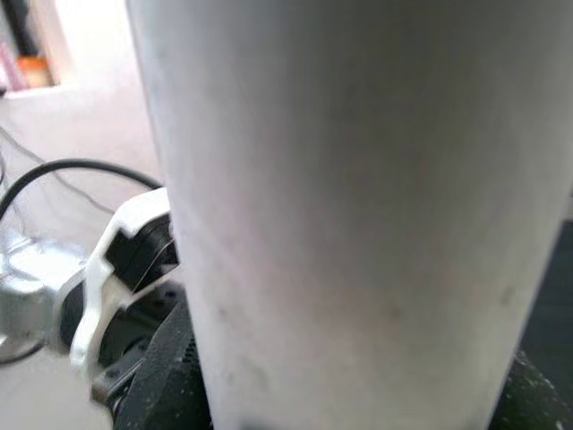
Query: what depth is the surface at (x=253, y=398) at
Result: about 6.4 cm
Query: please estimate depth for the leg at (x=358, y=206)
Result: about 4.8 cm
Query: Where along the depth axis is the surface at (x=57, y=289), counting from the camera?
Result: about 22.1 cm
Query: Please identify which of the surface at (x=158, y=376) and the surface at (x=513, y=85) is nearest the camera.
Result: the surface at (x=513, y=85)
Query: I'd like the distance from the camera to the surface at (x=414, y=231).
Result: about 4.9 cm
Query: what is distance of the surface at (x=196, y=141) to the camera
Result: about 5.1 cm
